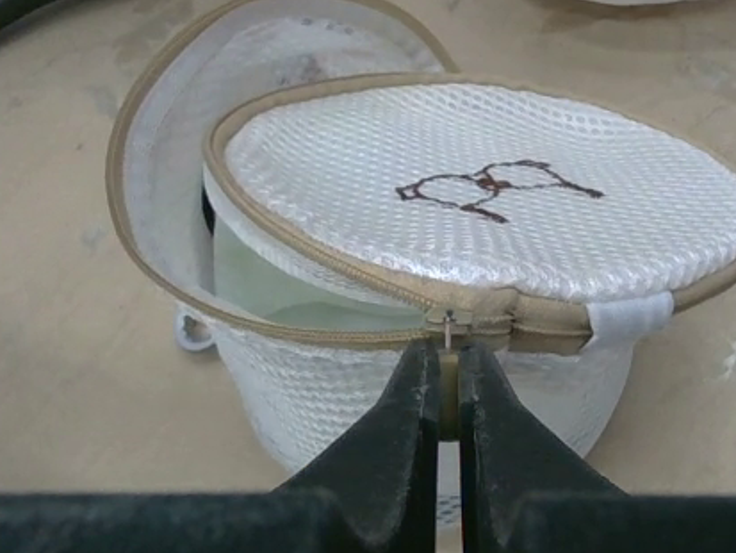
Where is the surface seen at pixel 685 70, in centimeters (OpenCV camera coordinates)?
(14.8, -9.6, 34.6)

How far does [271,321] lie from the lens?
179 mm

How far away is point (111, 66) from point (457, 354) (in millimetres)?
421

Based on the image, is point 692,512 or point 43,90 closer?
point 692,512

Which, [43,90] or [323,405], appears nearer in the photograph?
[323,405]

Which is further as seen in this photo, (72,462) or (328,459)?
(72,462)

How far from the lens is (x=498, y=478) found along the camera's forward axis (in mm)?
81

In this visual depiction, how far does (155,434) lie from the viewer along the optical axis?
1.233 ft

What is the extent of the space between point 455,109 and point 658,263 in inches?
3.98

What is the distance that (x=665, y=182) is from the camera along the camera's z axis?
0.682ft

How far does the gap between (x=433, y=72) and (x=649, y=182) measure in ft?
0.299

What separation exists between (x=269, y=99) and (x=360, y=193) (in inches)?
2.18

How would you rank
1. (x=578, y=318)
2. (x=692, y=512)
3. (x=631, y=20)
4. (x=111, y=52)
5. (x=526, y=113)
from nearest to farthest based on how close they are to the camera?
(x=692, y=512) < (x=578, y=318) < (x=526, y=113) < (x=631, y=20) < (x=111, y=52)

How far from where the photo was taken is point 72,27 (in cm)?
52.1

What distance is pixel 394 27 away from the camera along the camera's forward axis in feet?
0.899

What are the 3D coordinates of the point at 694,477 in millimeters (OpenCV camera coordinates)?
(123, 76, 279)

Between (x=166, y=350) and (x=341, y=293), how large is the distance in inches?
9.64

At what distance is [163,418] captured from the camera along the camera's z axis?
378 millimetres

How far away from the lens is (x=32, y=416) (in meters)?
0.407

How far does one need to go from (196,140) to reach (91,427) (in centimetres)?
21.9

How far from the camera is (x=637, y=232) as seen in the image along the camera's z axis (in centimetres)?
18.3

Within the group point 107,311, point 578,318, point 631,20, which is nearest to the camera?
point 578,318

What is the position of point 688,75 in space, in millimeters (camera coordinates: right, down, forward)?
(149, -93, 344)
